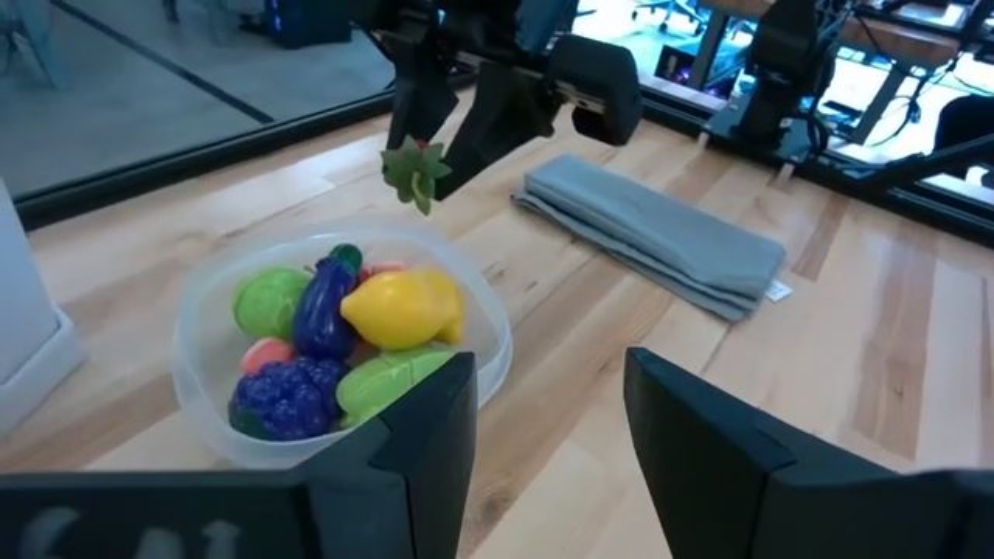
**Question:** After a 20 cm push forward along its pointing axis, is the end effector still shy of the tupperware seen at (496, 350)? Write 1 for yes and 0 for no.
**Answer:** 0

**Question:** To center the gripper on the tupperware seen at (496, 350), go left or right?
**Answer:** left

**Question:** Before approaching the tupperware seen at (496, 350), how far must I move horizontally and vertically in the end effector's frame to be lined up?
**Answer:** left 1.4 cm; down 7.7 cm

